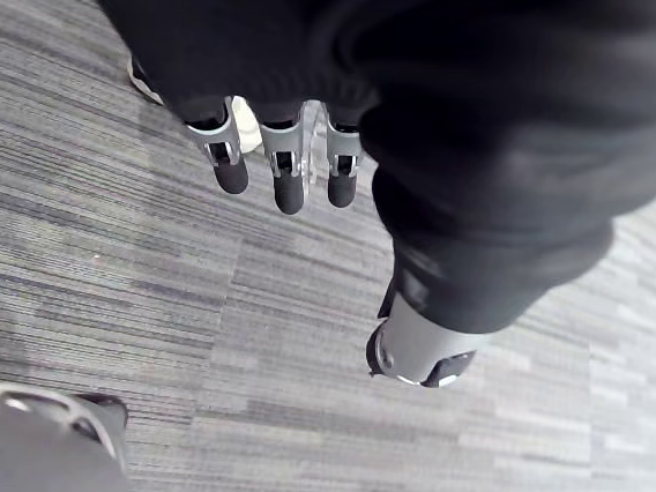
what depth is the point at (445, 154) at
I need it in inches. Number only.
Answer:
2.2
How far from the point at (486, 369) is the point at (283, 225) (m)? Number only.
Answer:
0.505
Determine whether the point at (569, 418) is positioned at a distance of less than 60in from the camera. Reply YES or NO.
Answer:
YES
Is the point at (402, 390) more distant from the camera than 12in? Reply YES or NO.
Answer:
YES
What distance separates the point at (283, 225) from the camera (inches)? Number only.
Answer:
23.6
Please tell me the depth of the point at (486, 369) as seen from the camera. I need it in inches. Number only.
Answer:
27.8
